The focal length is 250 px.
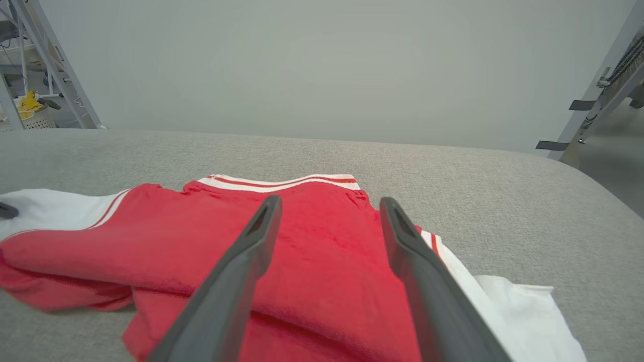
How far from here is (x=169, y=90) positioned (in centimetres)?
59.8

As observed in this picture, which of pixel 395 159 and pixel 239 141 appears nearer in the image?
pixel 395 159

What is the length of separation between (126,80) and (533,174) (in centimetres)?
84.9

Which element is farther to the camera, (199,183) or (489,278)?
(199,183)

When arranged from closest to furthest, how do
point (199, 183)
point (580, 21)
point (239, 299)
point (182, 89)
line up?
1. point (239, 299)
2. point (199, 183)
3. point (580, 21)
4. point (182, 89)

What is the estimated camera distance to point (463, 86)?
1.587 feet

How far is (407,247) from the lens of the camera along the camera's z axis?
8.0 cm

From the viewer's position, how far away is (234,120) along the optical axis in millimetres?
616

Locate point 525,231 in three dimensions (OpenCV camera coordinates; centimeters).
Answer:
(18.6, 4.6, 22.1)

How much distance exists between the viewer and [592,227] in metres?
0.230

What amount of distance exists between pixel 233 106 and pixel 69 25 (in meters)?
0.423

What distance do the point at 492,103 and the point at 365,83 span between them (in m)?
0.261

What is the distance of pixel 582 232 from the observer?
8.79 inches

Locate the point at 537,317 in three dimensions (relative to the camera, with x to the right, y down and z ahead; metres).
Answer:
(0.141, 0.089, 0.155)

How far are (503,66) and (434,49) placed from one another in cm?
13.4

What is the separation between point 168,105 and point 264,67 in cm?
29.3

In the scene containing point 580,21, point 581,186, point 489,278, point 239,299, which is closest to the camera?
point 239,299

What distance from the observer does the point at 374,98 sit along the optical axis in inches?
20.75

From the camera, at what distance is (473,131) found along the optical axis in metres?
0.534

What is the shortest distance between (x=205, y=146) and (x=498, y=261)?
14.23 inches

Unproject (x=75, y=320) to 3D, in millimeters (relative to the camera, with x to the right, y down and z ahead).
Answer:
(-161, 92, 152)

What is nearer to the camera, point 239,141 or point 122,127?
point 239,141

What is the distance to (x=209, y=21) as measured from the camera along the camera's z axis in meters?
0.489
